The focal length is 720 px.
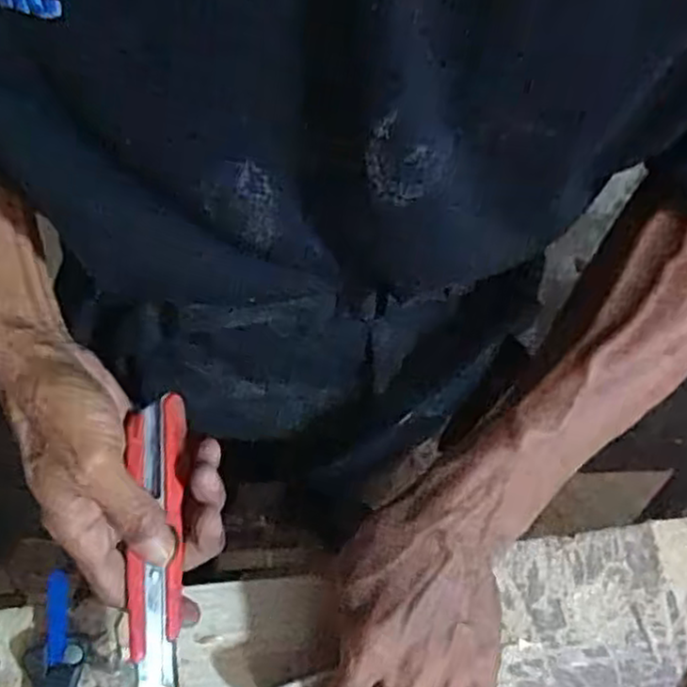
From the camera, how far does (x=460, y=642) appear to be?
321 mm

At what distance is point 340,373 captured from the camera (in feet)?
1.357

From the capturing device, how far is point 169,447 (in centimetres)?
35.6

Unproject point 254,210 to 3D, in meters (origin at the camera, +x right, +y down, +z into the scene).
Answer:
(-0.035, -0.044, 0.285)

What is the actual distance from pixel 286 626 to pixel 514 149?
25.4 cm

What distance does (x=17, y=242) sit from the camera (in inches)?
13.33

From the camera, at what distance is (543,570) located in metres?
0.432

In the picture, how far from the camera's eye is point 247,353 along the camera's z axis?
15.54 inches

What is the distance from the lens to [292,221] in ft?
0.955

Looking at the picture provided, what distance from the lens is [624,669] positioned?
1.353 ft

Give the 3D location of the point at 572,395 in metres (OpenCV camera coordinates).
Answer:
(0.098, 0.028, 0.339)

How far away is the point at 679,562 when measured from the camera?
44.6 centimetres

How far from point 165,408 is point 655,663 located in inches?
12.55

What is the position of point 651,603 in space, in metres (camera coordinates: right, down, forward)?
(0.182, 0.159, 0.433)
